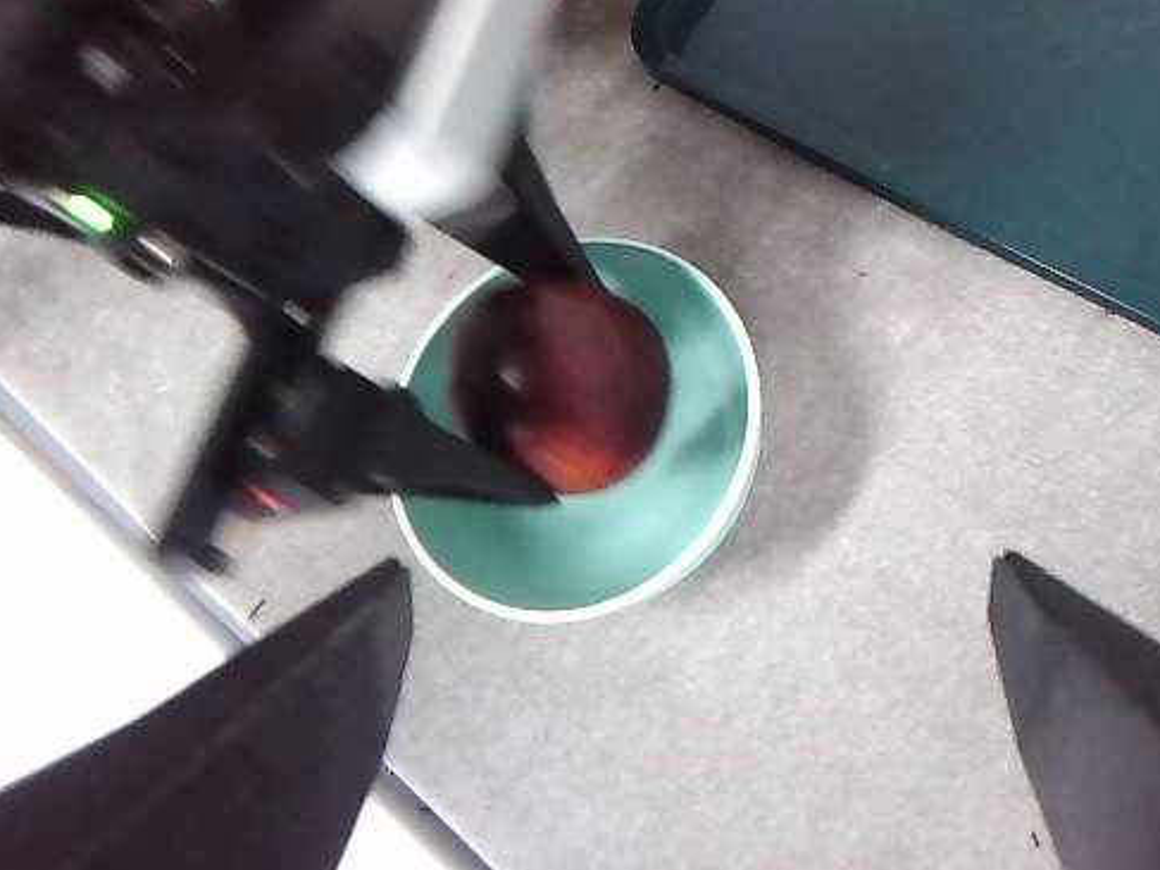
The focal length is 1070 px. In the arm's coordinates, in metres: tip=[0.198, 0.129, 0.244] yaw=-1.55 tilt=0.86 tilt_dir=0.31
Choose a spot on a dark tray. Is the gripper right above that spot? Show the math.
Dark tray: pixel (1063, 53)
Going straight down, the gripper lands at: (934, 742)
Error right in the picture ~ 0.065 m
Error up in the picture ~ 0.224 m
Picture right, in the arm's axes = (cos(yaw), sin(yaw)) = (cos(-1.55), sin(-1.55)) = (0.021, -1.000)
Picture up, in the arm's axes = (-sin(yaw), cos(yaw)) = (1.000, 0.021)
Move = error right * picture right + error up * picture up = 0.065 * (0.021, -1.000) + 0.224 * (1.000, 0.021) = (0.225, -0.060) m
Goal = tip + move = (0.198, 0.129) + (0.225, -0.060) = (0.423, 0.069) m
Length of the move = sqrt(0.225**2 + (-0.060)**2) = 0.233 m
Lined up (within 0.02 m)? 0.233 >= 0.02, so no
